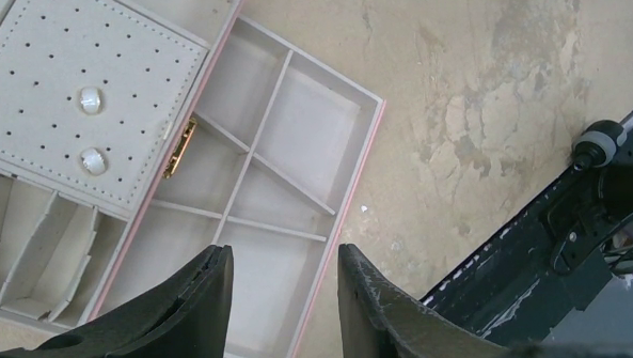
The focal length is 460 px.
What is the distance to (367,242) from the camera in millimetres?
386

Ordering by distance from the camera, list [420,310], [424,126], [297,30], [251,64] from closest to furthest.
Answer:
[420,310] < [251,64] < [297,30] < [424,126]

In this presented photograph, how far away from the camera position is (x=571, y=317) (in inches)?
18.33

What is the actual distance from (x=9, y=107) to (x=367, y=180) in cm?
26.0

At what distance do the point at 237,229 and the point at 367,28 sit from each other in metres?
0.206

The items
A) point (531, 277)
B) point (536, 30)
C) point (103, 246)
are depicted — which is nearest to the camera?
point (103, 246)

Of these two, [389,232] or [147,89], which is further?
[389,232]

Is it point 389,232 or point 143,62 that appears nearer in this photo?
point 143,62

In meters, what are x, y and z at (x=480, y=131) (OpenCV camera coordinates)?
(0.158, -0.045, 0.443)

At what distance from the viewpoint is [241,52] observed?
1.122 ft

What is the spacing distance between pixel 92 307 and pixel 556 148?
458 millimetres

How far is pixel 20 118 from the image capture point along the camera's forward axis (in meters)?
0.224

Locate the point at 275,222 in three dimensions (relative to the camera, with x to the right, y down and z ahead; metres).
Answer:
(-0.031, 0.033, 0.347)

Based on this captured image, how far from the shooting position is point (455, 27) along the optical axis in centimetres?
43.9

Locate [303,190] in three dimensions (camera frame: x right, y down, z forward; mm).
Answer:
(-10, 9, 336)

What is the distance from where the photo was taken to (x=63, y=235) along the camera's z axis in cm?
23.8

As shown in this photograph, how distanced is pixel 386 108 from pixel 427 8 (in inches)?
4.29

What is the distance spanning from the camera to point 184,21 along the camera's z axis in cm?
29.0

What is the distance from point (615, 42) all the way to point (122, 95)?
55.0 cm

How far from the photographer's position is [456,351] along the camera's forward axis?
0.223ft

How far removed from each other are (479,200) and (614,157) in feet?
0.559

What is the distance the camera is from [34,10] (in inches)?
9.05

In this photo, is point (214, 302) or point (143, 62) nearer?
point (214, 302)
